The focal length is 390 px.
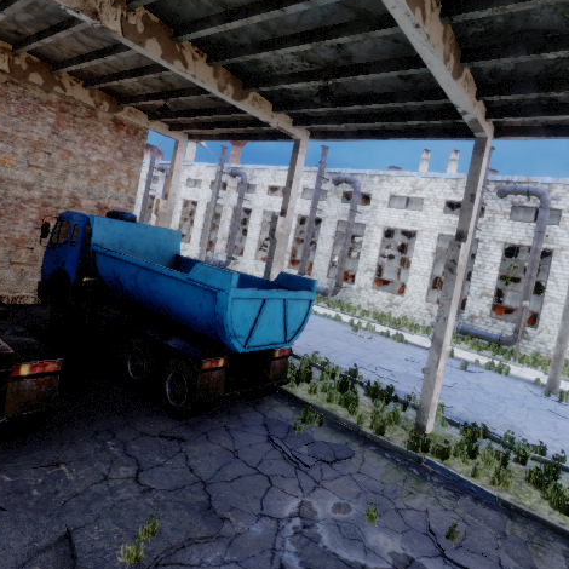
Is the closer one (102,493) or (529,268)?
(102,493)

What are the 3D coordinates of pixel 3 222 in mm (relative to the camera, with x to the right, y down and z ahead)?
(-9558, -2209, 14055)

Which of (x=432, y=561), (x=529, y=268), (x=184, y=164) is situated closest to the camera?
(x=432, y=561)

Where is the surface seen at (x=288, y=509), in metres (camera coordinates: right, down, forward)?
(0.10, 3.44, 6.28)

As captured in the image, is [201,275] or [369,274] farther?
[369,274]

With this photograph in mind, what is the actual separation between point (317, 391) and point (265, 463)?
13.8 ft

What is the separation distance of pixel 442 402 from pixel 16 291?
15026 millimetres

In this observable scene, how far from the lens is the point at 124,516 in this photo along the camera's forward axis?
562 cm

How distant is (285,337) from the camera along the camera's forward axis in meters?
9.11

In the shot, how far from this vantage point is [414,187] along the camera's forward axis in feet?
94.1

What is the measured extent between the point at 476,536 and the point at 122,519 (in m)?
5.31

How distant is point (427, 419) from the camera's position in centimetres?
957

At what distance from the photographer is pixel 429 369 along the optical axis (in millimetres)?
9571

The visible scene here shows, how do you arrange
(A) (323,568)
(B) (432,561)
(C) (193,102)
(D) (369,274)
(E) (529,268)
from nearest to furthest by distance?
(A) (323,568) → (B) (432,561) → (C) (193,102) → (E) (529,268) → (D) (369,274)

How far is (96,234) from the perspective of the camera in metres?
11.1

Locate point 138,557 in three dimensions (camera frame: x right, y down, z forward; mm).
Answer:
(-1632, 3095, 4842)

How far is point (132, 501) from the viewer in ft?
19.5

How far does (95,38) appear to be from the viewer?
10.5m

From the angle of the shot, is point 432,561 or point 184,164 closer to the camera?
point 432,561

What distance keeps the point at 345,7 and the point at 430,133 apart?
16.1ft

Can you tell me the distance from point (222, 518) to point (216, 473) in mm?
1046

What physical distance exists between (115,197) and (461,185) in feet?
73.3

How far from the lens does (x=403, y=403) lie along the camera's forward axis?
37.9 ft
